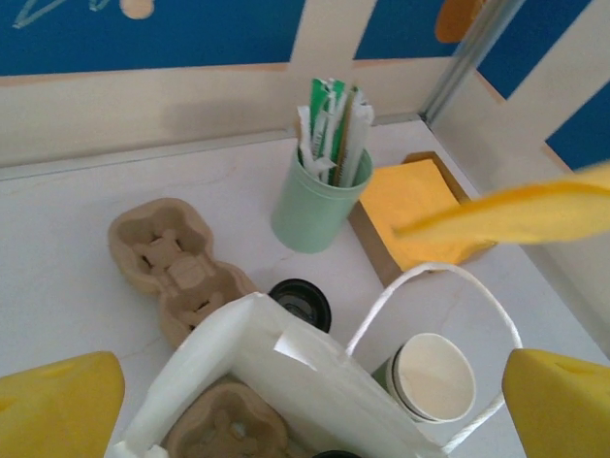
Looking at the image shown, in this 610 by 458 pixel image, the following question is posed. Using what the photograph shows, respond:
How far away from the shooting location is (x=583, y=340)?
0.631 meters

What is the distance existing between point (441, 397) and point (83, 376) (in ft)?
1.255

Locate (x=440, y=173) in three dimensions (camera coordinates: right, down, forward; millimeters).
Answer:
(250, -102, 699)

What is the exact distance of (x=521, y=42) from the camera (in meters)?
0.696

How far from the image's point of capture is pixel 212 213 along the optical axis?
22.59 inches

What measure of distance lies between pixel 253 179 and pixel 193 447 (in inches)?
15.48

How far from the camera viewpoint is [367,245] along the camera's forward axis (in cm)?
60.0

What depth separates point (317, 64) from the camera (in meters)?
0.649

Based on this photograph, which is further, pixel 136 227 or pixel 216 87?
pixel 216 87

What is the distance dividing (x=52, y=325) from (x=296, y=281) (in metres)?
0.287

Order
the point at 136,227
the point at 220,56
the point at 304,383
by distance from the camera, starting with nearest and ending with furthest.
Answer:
the point at 304,383, the point at 136,227, the point at 220,56

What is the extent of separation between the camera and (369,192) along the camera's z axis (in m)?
0.620

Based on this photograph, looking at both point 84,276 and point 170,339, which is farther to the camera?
point 84,276

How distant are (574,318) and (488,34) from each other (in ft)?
1.804

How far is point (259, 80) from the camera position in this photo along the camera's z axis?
0.624 m

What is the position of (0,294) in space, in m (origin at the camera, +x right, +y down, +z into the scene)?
(-0.353, 0.076, 0.438)

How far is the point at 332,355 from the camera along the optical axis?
24.3 cm

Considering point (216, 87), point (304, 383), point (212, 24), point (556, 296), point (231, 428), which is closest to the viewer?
point (304, 383)

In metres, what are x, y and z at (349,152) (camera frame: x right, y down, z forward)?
(0.059, -0.101, 0.507)

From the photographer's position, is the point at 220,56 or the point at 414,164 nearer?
the point at 220,56

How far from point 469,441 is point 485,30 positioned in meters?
0.714

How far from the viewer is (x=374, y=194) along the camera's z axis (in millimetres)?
624

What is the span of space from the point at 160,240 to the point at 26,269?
161 mm
